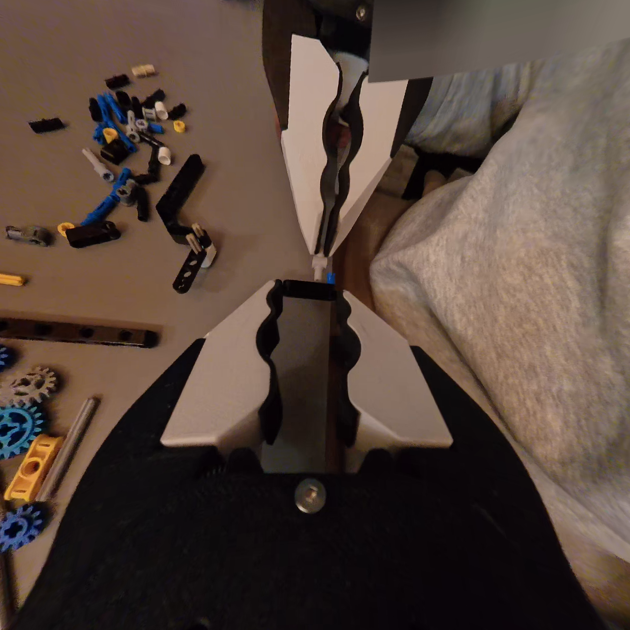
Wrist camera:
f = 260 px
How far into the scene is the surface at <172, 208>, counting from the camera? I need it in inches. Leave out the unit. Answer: 6.5
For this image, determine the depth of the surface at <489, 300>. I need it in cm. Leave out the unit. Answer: 15.2
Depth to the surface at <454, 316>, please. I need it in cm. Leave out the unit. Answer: 14.9
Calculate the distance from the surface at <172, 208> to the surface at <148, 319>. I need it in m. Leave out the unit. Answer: 0.071
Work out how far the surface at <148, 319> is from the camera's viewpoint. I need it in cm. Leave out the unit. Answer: 14.4
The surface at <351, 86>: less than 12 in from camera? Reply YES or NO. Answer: YES.
